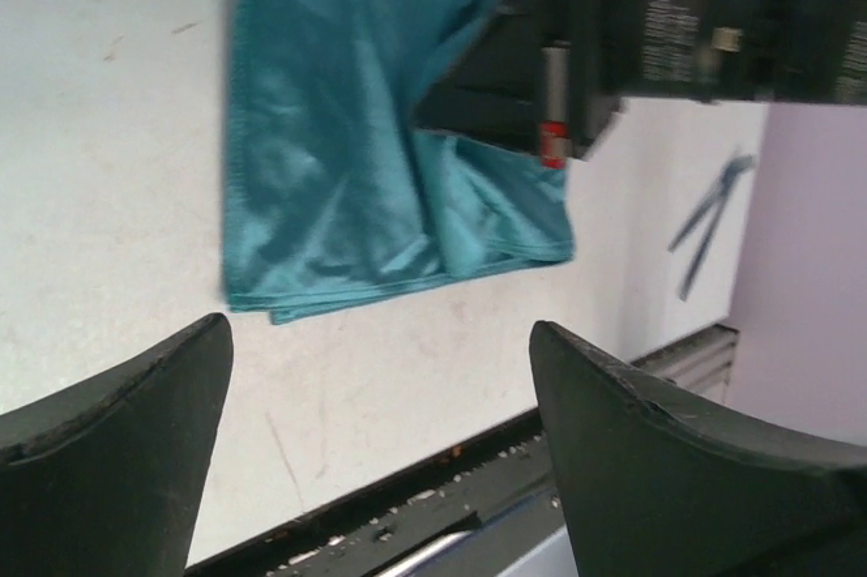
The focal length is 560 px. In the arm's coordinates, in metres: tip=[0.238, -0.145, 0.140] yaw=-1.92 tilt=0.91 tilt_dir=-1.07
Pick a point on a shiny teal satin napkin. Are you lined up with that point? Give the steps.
Shiny teal satin napkin: pixel (381, 210)
Spot straight below the gripper: (184, 250)
Offset right in the image ≈ 0.112 m
Offset up in the image ≈ 0.007 m
Image right, in the arm's axes = (cos(yaw), sin(yaw)) = (cos(-1.92), sin(-1.92)) = (-0.342, -0.940)
Image up, in the arm's axes = (-sin(yaw), cos(yaw)) = (0.940, -0.342)
Move = offset right · image right + offset up · image up = 0.112 · (-0.342, -0.940) + 0.007 · (0.940, -0.342) = (-0.032, -0.108) m
New position = tip + move = (0.238, -0.145) + (-0.032, -0.108) = (0.206, -0.253) m
Distance to move = √((-0.032)² + (-0.108)²) = 0.113 m
Lined up (within 0.02 m)? 0.113 ≥ 0.02, so no
